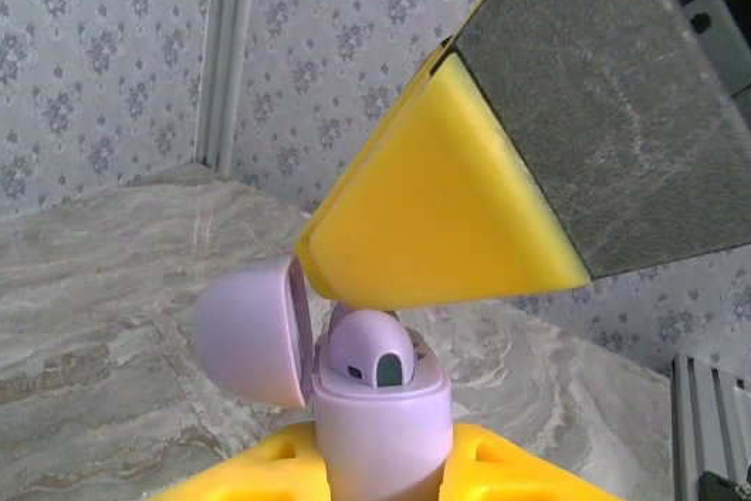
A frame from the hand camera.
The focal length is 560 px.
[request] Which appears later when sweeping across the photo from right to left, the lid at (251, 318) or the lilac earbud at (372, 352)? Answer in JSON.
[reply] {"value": "the lid"}
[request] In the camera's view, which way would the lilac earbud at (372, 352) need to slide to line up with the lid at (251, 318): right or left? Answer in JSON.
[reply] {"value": "left"}
